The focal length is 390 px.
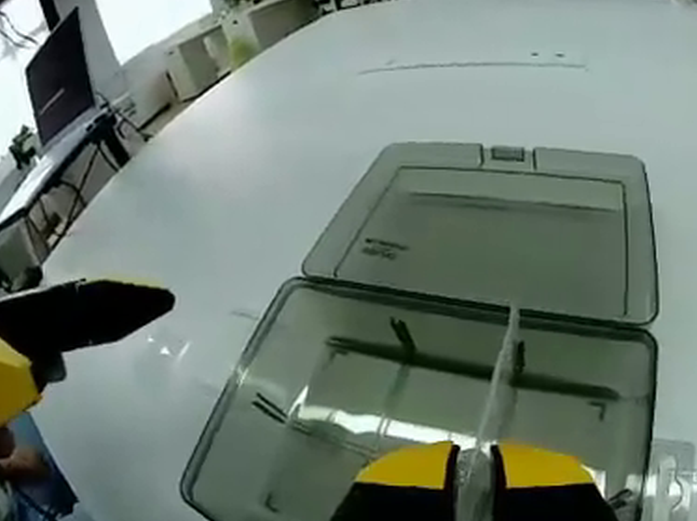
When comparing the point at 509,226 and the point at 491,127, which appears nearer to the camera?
the point at 509,226

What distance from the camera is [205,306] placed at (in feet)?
0.918

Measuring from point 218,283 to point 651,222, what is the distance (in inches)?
11.20

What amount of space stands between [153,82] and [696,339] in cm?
508.7

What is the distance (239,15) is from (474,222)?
13.294 feet

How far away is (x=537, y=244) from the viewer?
0.184 m

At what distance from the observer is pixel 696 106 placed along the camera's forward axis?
24.5cm

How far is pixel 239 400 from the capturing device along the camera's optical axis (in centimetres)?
16.3

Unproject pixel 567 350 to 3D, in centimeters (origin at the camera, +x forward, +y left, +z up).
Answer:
(13.6, -8.5, -3.7)

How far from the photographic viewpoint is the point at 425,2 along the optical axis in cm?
81.6

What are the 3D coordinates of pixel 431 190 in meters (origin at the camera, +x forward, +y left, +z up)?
(0.235, -0.050, 0.043)

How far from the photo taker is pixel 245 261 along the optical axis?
29.7cm

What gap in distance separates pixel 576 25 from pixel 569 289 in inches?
22.15

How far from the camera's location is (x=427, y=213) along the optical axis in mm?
220

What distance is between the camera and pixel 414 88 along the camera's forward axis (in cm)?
41.7

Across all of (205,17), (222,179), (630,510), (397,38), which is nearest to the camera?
(630,510)

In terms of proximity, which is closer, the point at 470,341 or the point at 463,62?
the point at 470,341

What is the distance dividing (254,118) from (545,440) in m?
0.524

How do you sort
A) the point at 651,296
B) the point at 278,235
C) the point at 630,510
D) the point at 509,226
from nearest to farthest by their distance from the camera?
the point at 630,510 → the point at 651,296 → the point at 509,226 → the point at 278,235

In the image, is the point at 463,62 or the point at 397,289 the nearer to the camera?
the point at 397,289

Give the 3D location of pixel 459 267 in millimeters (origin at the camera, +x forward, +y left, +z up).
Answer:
(185, -53, -3)

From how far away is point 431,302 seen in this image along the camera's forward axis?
0.520ft

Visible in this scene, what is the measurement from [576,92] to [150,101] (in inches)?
190.92
